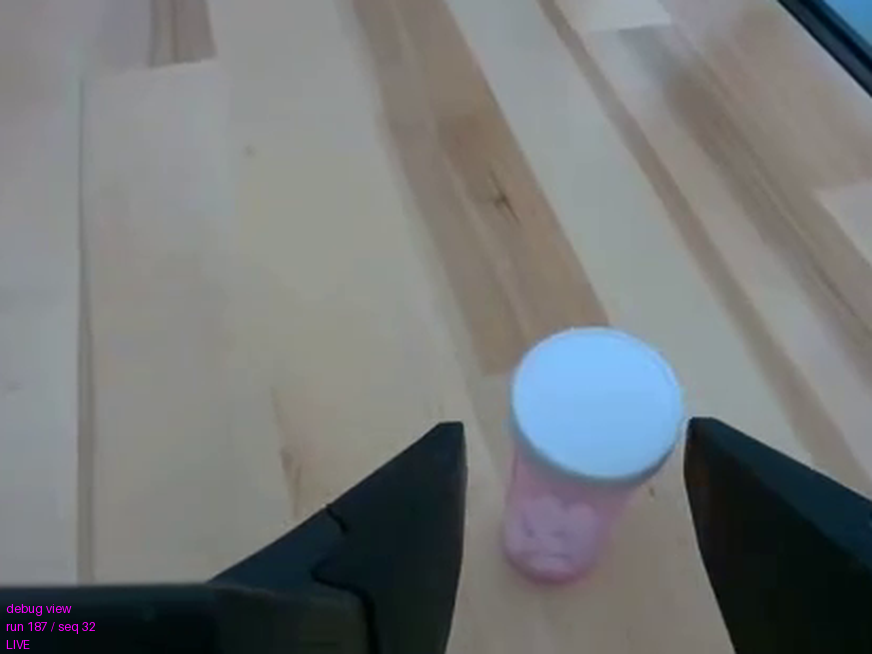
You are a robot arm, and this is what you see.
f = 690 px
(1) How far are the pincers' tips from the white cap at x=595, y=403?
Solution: 1.0 centimetres
